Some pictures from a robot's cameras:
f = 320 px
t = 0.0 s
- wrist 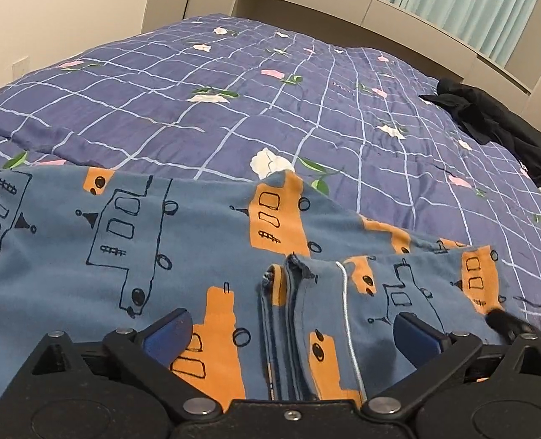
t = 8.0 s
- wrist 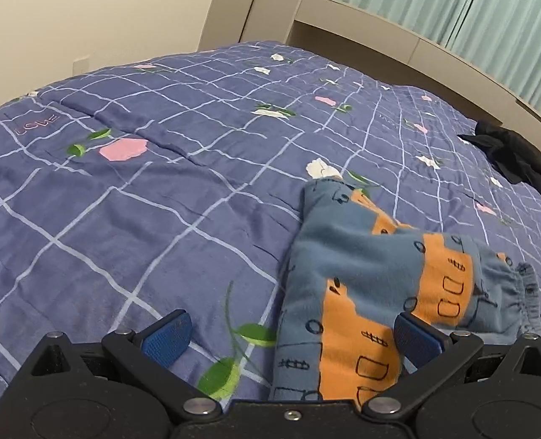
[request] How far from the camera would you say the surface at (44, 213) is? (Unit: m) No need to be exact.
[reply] 0.17 m
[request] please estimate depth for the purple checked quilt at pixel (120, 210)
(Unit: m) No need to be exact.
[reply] 0.19 m
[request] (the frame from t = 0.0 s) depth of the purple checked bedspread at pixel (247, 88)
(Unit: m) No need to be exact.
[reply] 0.42 m
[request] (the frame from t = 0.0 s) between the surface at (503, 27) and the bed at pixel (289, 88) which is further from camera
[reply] the surface at (503, 27)
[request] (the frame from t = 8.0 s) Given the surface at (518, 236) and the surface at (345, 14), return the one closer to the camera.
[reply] the surface at (518, 236)
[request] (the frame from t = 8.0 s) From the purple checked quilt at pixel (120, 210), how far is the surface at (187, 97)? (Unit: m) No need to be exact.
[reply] 0.25 m
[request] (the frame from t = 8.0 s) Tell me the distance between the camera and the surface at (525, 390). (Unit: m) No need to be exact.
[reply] 0.05 m
